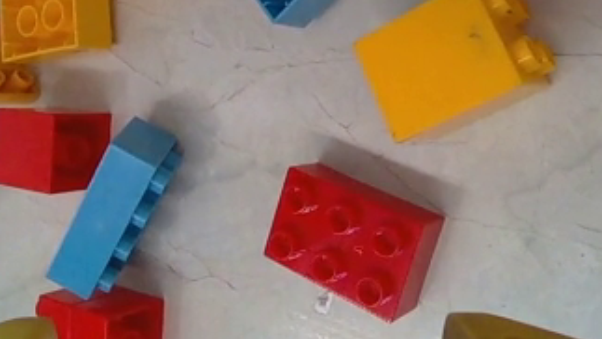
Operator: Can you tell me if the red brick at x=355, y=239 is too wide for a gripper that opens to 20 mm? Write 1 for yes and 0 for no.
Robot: 1
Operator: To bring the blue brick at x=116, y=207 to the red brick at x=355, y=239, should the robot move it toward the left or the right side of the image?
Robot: right
